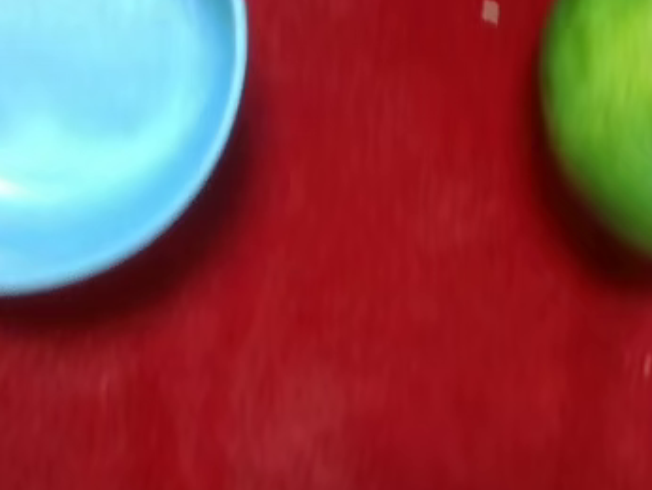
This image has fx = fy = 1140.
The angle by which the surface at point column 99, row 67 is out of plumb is 89°.
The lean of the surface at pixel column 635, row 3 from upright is 48°.
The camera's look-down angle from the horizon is 77°.
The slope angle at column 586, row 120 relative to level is 49°.
